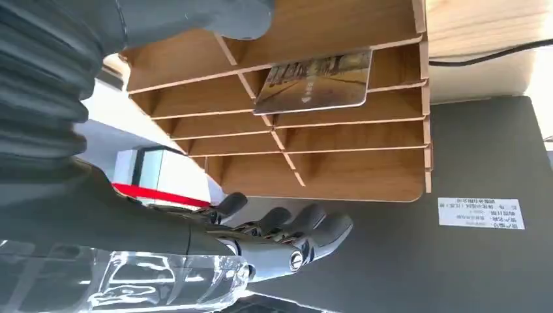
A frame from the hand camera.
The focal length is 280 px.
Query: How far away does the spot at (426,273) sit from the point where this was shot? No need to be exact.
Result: 26cm
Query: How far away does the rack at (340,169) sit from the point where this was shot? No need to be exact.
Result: 25cm
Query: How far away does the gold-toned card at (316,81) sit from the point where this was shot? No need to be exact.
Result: 14cm
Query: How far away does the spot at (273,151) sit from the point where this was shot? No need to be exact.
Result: 23cm
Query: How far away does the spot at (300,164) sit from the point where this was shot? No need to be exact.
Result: 25cm
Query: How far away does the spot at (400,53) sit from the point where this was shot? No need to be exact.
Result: 16cm
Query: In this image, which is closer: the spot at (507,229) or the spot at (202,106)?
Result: the spot at (202,106)
